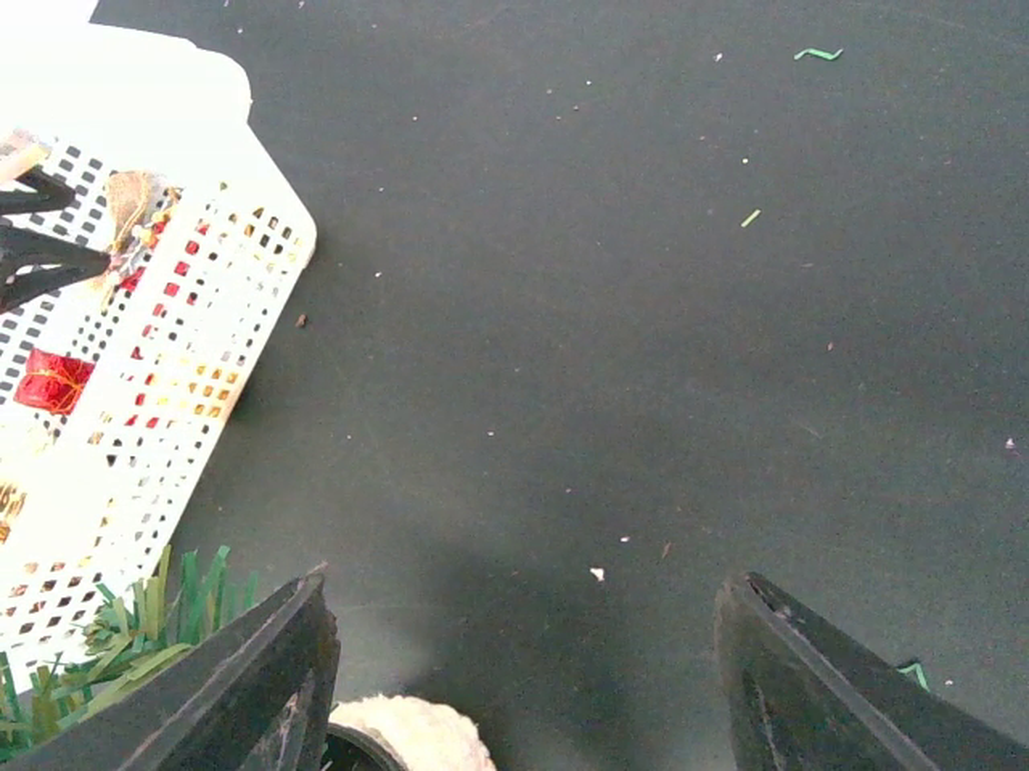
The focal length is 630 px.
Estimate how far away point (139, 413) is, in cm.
28.8
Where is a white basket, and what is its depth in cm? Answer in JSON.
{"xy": [177, 344], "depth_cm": 29.2}
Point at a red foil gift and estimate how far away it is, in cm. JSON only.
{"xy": [55, 378], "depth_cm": 38.5}
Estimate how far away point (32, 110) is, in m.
0.395
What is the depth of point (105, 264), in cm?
37.3
